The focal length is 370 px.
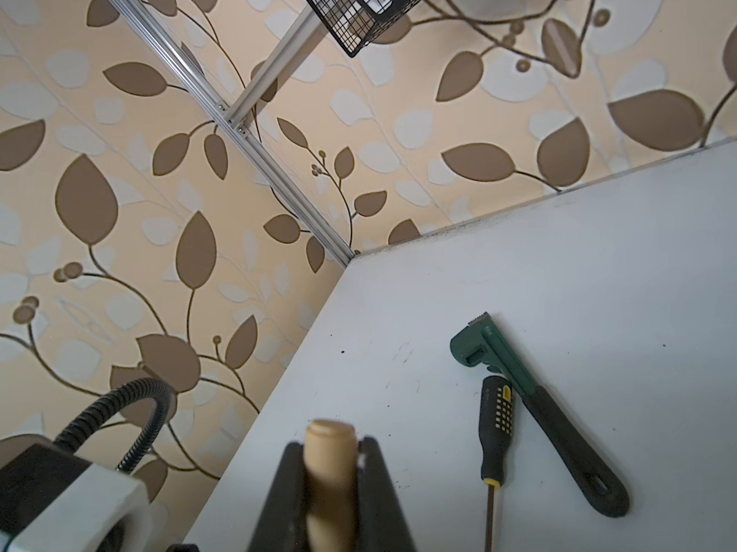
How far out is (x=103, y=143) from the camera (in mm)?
627

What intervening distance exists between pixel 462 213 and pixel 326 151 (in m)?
0.29

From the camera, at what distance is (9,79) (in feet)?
1.78

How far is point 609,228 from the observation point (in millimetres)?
466

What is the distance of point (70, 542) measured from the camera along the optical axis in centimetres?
9.8

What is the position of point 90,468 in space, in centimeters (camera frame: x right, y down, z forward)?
(-9.2, 6.0, 11.7)

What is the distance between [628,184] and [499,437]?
346 mm

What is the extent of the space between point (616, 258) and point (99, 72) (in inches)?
34.58

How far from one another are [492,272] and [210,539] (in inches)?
21.65

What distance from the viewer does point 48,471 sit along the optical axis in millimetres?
113

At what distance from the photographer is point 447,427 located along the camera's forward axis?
1.382ft

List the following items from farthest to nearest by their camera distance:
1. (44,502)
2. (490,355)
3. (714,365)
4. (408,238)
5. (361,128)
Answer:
1. (408,238)
2. (361,128)
3. (490,355)
4. (714,365)
5. (44,502)

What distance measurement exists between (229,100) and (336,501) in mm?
841

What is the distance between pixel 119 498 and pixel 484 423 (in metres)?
0.32

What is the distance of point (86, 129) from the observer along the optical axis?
61.1 cm

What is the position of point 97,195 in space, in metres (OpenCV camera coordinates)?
(-0.491, -0.136, 0.612)

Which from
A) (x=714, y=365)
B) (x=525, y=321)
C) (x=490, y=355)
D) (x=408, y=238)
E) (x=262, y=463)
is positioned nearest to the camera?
(x=714, y=365)

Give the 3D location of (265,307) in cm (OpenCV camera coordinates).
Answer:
(-23.1, 6.5, 81.1)

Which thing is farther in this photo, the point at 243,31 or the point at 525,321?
the point at 243,31

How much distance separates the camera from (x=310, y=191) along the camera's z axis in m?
0.86

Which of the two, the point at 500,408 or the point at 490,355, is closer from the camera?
the point at 500,408

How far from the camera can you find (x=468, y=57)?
50.8 cm

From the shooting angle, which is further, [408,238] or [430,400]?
[408,238]
